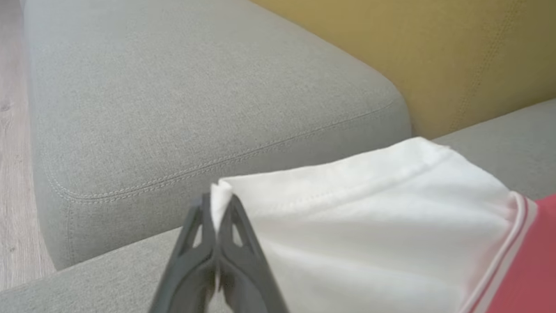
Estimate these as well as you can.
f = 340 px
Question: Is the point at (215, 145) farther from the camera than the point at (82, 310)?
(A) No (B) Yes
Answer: (B)

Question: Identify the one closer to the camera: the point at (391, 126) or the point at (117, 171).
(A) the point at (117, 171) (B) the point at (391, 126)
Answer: (A)

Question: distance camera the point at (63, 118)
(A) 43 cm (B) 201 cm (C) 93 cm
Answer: (A)

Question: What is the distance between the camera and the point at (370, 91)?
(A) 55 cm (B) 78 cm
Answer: (A)

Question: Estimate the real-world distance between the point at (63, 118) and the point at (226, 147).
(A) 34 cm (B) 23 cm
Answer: (B)

